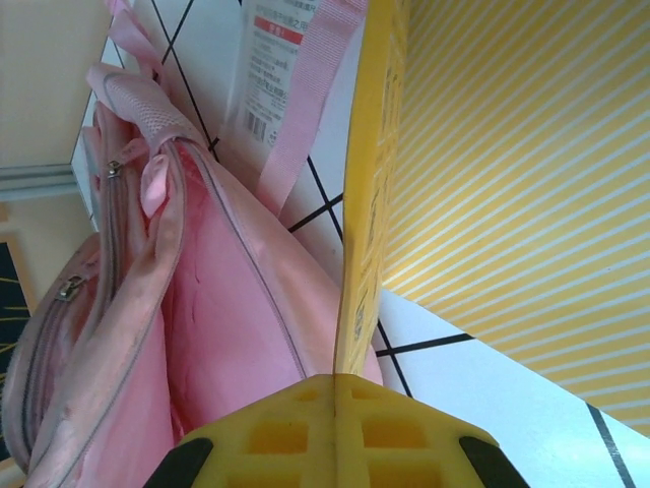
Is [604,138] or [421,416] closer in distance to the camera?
[421,416]

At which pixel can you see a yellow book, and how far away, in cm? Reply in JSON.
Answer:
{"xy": [488, 183], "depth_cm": 18.2}

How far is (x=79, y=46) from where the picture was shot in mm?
445

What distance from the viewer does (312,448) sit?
0.061 m

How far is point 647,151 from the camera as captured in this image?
0.454 ft

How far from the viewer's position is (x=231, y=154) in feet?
1.038

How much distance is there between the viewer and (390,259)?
22.8 cm

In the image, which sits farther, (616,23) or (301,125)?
(301,125)

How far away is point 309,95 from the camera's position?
0.794ft

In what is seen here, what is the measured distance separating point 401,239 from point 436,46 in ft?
0.314

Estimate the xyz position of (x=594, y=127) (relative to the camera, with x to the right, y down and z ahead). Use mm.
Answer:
(100, -45, 148)

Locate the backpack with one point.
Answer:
[224,337]

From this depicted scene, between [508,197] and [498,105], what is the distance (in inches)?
1.57

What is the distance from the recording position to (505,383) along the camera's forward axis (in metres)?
0.200

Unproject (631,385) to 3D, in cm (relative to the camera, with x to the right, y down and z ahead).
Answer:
(12.4, 5.6, 16.1)

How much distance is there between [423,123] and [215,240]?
150mm

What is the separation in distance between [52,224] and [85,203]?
77 mm

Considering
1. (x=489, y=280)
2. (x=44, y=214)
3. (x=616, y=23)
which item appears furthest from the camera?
(x=44, y=214)

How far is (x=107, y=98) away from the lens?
315 millimetres
